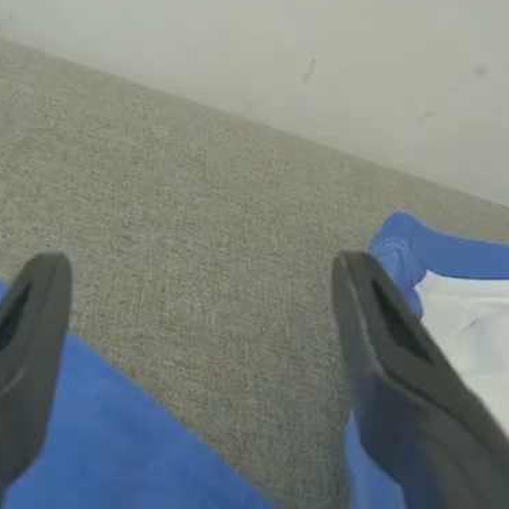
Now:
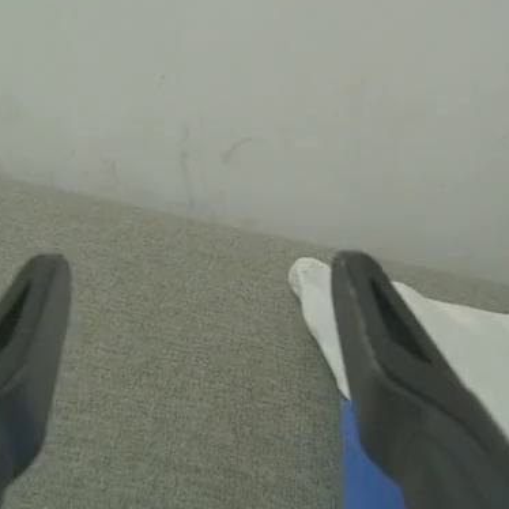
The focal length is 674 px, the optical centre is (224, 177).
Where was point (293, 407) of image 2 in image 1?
[0, 170]
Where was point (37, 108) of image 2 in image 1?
out of view
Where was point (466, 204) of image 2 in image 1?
[250, 51]
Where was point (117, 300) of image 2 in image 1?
out of view
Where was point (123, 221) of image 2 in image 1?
out of view
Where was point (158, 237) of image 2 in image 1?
out of view
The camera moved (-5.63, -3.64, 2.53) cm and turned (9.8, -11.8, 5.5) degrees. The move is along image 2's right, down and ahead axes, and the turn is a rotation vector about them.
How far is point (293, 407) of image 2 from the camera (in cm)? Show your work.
Match in image 1: (0, 170)
Lens distortion: small
With the camera's turn undone = (0, 170) rotated by (-9.8, 11.8, -5.5) degrees = (150, 299)
Shift in x = 150 − 293 = -143 px
Pixels from centre = 150 − 224 = -74 px
Depth = (focal length × move right − pixels from centre × move ahead) ÷ shift = (674 × (-5.63) − (-74) × 2.53) ÷ (-143) = (-3794.62 − (-187.22)) ÷ (-143) = -3607.4 ÷ (-143) = 25.2 cm
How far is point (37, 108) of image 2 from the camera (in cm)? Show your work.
Match in image 1: out of view, so can't triangulate
Estimated depth ≈ 52.5 cm
